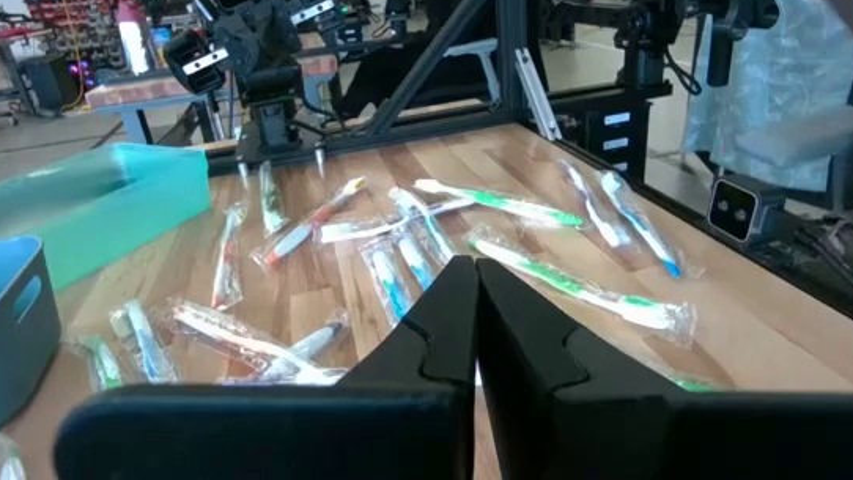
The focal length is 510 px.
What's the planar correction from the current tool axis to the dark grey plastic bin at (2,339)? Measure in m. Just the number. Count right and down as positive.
[-0.277, 0.134]

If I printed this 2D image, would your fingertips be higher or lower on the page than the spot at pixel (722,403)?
higher

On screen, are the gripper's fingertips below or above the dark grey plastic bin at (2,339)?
above

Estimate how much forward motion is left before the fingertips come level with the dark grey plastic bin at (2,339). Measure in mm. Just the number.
170

